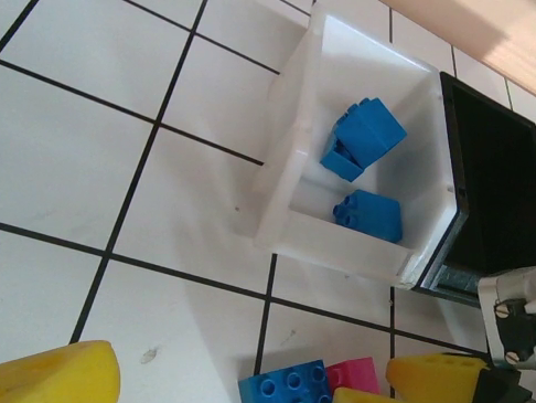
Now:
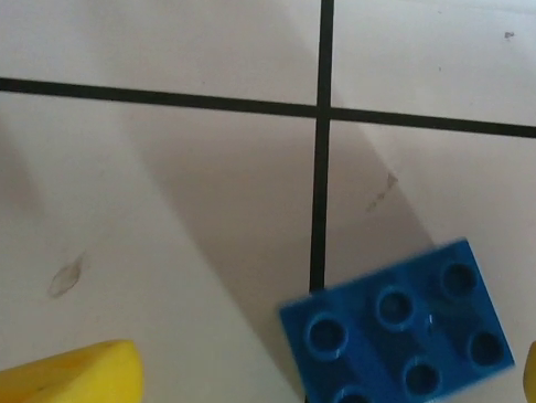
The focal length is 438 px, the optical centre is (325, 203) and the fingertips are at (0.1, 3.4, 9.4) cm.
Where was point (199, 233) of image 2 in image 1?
[209, 344]
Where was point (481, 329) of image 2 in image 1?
[324, 395]
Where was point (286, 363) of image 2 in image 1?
out of view
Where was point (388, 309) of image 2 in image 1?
[291, 382]
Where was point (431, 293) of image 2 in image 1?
[307, 378]
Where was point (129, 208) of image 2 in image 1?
[181, 327]
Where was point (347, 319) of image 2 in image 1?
[276, 383]
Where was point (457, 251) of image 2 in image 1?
[318, 363]
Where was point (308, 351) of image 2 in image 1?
[261, 393]
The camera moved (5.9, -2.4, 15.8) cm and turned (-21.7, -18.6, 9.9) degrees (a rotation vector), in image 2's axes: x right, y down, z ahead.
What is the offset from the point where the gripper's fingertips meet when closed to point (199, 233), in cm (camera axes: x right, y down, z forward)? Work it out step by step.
Match in image 1: (209, 344)
Lens distortion: small
Without the rotation = (209, 344) rotated by (21.7, 18.6, -9.9) degrees = (367, 176)
Parallax in x = 367 − 199 = 168 px
Pixels from centre = 367 − 325 = 42 px
Depth = (focal length × move right − pixels from centre × move ahead) / parallax = (438 × 5.9 − 42 × 15.8) / 168 = (2584.2 − 663.6) / 168 = 1920.6 / 168 = 11.4 cm
Right of the camera = (x − centre x) × depth / focal length = (199 − 325) × 11.4 / 438 = -3.3 cm
Down from the camera = (y − centre y) × depth / focal length = (233 − 203) × 11.4 / 438 = 0.8 cm
From the fingertips = (right, down, depth) − fingertips = (-3.3, 0.8, 11.4) − (0.1, 3.4, 9.4) = (-3.4, -2.6, 2.0) cm
Is that point where the fingertips would close? no
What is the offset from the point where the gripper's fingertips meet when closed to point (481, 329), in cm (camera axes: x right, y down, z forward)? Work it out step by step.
Match in image 1: (324, 395)
Lens distortion: small
Without the rotation = (324, 395) rotated by (21.7, 18.6, -9.9) degrees = (485, 208)
Parallax in y = 208 − 329 = -121 px
Pixels from centre = 208 − 203 = 5 px
Depth = (focal length × move down − pixels from centre × move ahead) / parallax = (438 × (-2.4) − 5 × 15.8) / (-121) = (-1051.2 − 79) / (-121) = -1130.2 / (-121) = 9.3 cm
Right of the camera = (x − centre x) × depth / focal length = (481 − 325) × 9.3 / 438 = 3.3 cm
Down from the camera = (y − centre y) × depth / focal length = (329 − 203) × 9.3 / 438 = 2.7 cm
From the fingertips = (right, down, depth) − fingertips = (3.3, 2.7, 9.3) − (0.1, 3.4, 9.4) = (3.2, -0.7, -0.1) cm
Is that point where the fingertips would close? maybe
